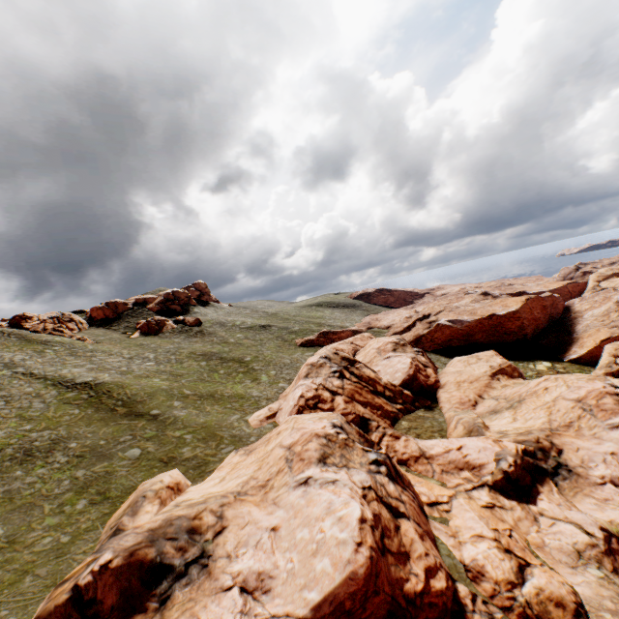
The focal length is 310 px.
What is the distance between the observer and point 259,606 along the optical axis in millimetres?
13383

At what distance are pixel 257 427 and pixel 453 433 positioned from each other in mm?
20105

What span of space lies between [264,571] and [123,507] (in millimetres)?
11727

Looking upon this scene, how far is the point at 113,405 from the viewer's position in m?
33.5

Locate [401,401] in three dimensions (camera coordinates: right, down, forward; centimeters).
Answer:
(1117, 1117, 3744)

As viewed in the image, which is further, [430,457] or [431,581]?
[430,457]

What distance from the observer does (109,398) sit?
34406 mm

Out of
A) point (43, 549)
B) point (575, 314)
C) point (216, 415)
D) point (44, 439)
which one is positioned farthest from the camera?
point (575, 314)

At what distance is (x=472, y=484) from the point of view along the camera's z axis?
2441 cm

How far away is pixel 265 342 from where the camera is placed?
64.1 meters

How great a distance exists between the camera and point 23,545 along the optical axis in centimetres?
1816

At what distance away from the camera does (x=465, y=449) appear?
27375 millimetres

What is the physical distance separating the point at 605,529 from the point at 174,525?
26541 mm

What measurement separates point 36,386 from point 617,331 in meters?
83.0

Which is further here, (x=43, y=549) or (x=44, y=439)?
(x=44, y=439)

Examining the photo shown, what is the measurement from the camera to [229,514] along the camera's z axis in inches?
730

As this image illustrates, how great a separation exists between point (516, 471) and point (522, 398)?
1276cm

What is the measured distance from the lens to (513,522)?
70.2 feet

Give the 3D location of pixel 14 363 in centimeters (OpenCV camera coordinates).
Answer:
(-3735, 679, 3912)

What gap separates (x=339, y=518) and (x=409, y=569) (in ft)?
13.7

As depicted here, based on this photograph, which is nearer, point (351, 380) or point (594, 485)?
point (594, 485)

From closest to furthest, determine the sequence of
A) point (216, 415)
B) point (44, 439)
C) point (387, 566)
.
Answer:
point (387, 566), point (44, 439), point (216, 415)

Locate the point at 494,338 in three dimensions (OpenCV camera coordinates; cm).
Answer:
(3809, 587, 6366)
